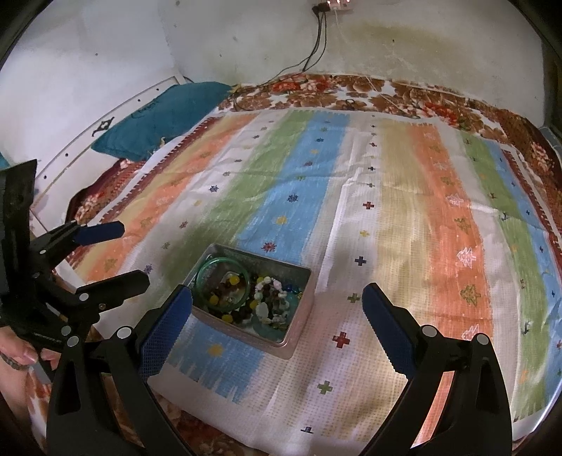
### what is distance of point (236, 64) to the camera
Relative to the camera, point (236, 64) sits at a depth of 87.6cm.

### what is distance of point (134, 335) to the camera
Relative to the camera, point (134, 335) sits at a depth of 6.2cm.

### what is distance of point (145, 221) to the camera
Relative to the camera, point (145, 221) sits at a depth of 43.4cm.

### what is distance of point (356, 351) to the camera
Relative to the camera, point (356, 351) sits at a depth of 20.4cm.

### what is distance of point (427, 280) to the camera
Relative to the camera, point (427, 280) sits at a depth of 24.7cm.

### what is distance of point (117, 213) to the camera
Relative to the camera, point (117, 213) sits at a depth of 48.6cm.

